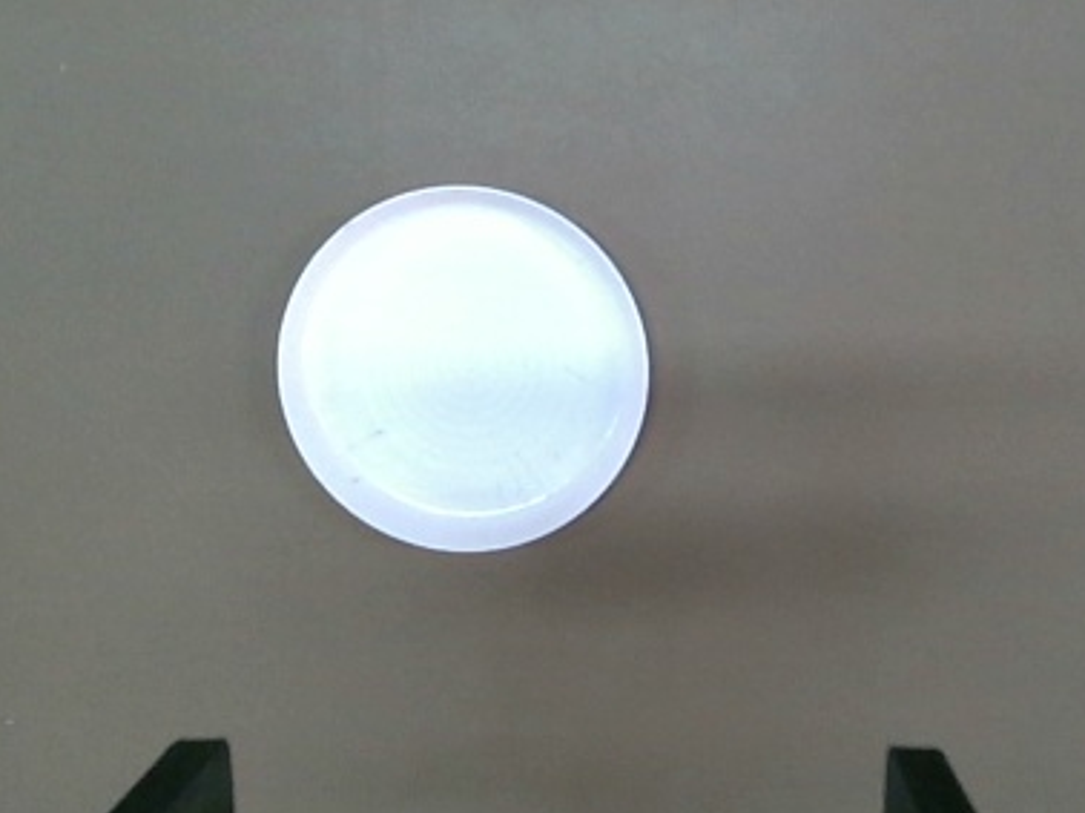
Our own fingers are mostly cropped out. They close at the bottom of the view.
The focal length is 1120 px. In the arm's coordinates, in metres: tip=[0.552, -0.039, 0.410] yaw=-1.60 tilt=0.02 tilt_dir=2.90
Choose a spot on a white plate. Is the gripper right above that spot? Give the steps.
White plate: pixel (457, 343)
Where the gripper would land: (615, 384)
Error right in the picture ~ -0.079 m
Error up in the picture ~ 0.022 m
Picture right, in the arm's axes = (cos(yaw), sin(yaw)) = (cos(-1.60), sin(-1.60)) = (-0.029, -1.000)
Picture up, in the arm's axes = (-sin(yaw), cos(yaw)) = (1.000, -0.029)
Move = error right * picture right + error up * picture up = -0.079 * (-0.029, -1.000) + 0.022 * (1.000, -0.029) = (0.024, 0.078) m
Target = tip + move = (0.552, -0.039) + (0.024, 0.078) = (0.576, 0.039) m
Length of the move = sqrt(0.024**2 + 0.078**2) = 0.082 m
Lined up (within 0.02 m)? 0.082 >= 0.02, so no
